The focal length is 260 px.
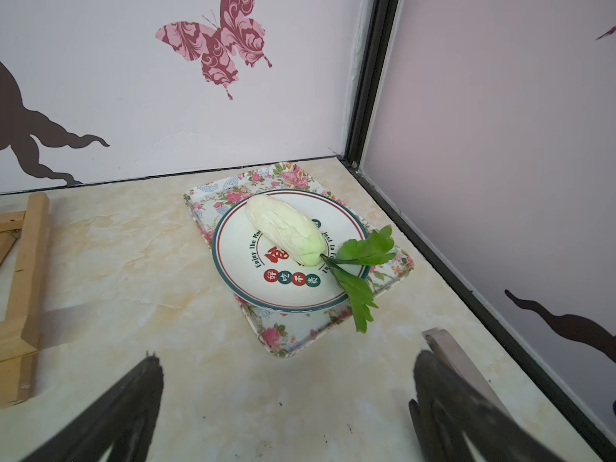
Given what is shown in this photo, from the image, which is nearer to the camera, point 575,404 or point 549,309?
point 575,404

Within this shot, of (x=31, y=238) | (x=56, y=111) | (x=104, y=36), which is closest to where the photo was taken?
(x=31, y=238)

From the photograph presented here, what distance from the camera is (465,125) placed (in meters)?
0.380

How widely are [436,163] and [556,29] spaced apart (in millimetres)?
187

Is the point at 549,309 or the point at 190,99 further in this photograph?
the point at 190,99

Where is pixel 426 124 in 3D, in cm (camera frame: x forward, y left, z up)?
(44.1, -19.4, 16.6)

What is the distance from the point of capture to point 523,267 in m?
0.348

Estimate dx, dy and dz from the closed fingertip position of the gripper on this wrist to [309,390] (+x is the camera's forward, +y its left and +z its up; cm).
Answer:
(14.5, -0.7, -8.8)

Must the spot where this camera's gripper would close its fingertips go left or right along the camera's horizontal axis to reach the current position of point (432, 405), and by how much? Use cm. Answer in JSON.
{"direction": "right", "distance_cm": 4.7}

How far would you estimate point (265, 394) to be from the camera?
0.235 meters

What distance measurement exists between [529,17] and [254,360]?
443 mm

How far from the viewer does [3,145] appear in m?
0.380

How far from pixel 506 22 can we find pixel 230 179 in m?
0.419

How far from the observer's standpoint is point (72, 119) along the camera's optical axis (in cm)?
39.9

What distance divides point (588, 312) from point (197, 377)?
0.404m

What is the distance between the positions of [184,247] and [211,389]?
0.597ft

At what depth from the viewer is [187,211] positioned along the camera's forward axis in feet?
1.322

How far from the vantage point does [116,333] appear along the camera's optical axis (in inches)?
10.03

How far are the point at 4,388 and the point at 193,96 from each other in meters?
0.435

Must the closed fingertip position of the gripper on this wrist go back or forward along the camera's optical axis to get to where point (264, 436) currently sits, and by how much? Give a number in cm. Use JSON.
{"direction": "forward", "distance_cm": 11.7}

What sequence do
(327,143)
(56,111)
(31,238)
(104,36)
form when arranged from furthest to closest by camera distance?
(327,143) > (56,111) > (104,36) > (31,238)

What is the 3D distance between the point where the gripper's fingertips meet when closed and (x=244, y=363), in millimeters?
179

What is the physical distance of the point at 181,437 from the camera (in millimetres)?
205

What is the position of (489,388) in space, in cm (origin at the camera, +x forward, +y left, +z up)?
(25.4, -16.3, -13.3)

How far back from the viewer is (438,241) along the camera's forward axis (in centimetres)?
45.4

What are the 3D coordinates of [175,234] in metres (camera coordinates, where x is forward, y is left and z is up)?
(0.363, 0.194, -0.004)

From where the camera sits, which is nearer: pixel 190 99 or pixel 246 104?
pixel 190 99
